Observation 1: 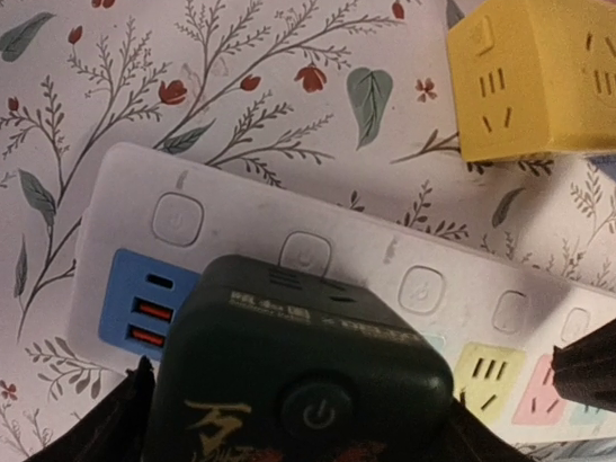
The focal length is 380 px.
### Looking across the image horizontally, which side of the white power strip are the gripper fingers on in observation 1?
left

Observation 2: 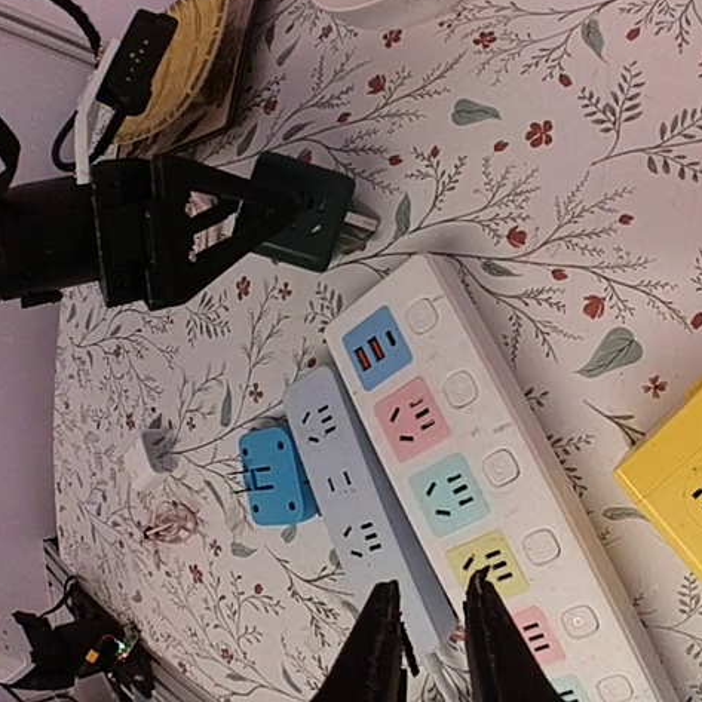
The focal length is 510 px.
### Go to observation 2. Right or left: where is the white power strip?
right

